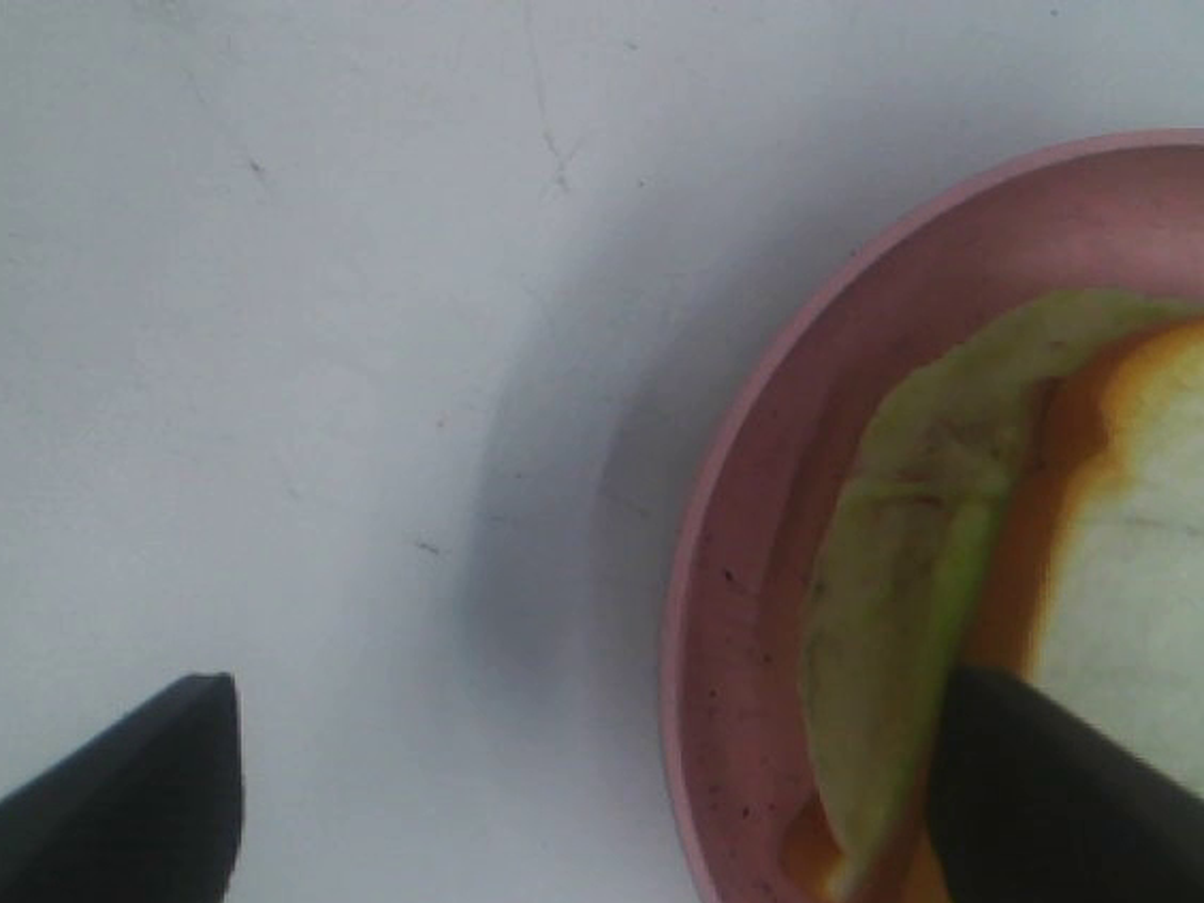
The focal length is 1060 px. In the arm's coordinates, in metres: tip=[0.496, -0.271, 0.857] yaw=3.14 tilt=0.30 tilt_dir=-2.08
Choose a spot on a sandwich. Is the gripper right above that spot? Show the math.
Sandwich: pixel (1168, 534)
Where the gripper would land: (503, 565)
Offset right in the image ≈ 0.113 m
Offset up in the image ≈ 0.013 m
Image right, in the arm's axes = (cos(yaw), sin(yaw)) = (cos(3.14), sin(3.14)) = (-1.000, 0.002)
Image up, in the arm's axes = (-sin(yaw), cos(yaw)) = (-0.002, -1.000)
Move = offset right × image right + offset up × image up = 0.113 × (-1.000, 0.002) + 0.013 × (-0.002, -1.000) = (-0.113, -0.013) m
New position = tip + move = (0.496, -0.271) + (-0.113, -0.013) = (0.383, -0.284) m
Distance to move = √((-0.113)² + (-0.013)²) = 0.114 m
Lined up (within 0.02 m)? 0.114 ≥ 0.02, so no
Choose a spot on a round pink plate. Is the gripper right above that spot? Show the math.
Round pink plate: pixel (729, 553)
Where the gripper would land: (503, 565)
Offset right in the image ≈ 0.047 m
Offset up in the image ≈ 0.003 m
Image right, in the arm's axes = (cos(yaw), sin(yaw)) = (cos(3.14), sin(3.14)) = (-1.000, 0.002)
Image up, in the arm's axes = (-sin(yaw), cos(yaw)) = (-0.002, -1.000)
Move = offset right × image right + offset up × image up = 0.047 × (-1.000, 0.002) + 0.003 × (-0.002, -1.000) = (-0.047, -0.003) m
New position = tip + move = (0.496, -0.271) + (-0.047, -0.003) = (0.449, -0.274) m
Distance to move = √((-0.047)² + (-0.003)²) = 0.047 m
Lined up (within 0.02 m)? 0.047 ≥ 0.02, so no
